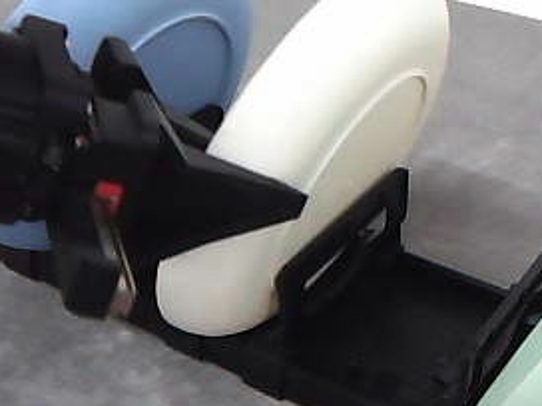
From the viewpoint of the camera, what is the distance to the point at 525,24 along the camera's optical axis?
2.481ft

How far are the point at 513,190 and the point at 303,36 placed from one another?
0.270 metres

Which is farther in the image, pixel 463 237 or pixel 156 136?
pixel 463 237

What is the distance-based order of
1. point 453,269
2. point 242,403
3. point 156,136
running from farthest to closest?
point 453,269 > point 242,403 > point 156,136

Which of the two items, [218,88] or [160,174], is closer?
[160,174]

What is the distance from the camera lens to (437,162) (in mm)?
596

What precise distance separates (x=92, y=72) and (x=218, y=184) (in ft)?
0.263

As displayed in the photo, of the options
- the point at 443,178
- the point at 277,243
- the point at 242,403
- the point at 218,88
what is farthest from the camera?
the point at 443,178

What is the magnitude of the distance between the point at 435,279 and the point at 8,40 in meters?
0.251

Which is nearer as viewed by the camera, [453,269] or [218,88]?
[453,269]

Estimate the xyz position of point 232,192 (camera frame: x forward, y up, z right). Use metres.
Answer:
(0.339, 0.004, -0.014)

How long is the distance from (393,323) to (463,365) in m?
0.114

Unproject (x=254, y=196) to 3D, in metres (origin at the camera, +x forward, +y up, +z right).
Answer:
(0.340, 0.003, -0.006)

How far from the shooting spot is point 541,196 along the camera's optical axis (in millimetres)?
558

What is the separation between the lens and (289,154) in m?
0.336

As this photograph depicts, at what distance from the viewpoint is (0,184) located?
32.5 cm

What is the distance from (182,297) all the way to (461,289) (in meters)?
0.168

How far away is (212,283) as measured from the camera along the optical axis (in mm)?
371

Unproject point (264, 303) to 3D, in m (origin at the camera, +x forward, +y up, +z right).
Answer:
(0.401, -0.045, -0.003)

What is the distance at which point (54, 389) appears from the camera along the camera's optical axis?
1.495 feet

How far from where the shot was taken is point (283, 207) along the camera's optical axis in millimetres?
346

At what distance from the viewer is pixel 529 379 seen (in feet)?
0.887

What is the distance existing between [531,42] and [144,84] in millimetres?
457
